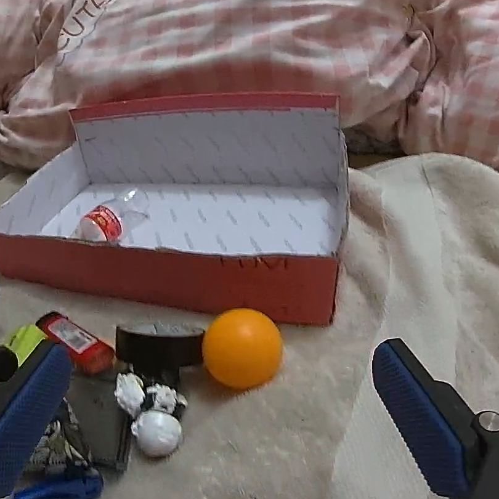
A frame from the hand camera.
which one closer to camera, the black tape roll or the red label near (100, 217)? Tell me briefly.
=> Should be the black tape roll.
Camera distance of the pink checked quilt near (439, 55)? Tell me briefly.
=> About 37.6 cm from the camera.
Judging from the image, how far is the pink checked quilt near (439, 55) from the blanket near (292, 494)? Tell me briefly.
=> My estimate is 47.8 cm.
Grasp planning: width of the orange ball? Tell me briefly.
=> Approximately 3.8 cm.
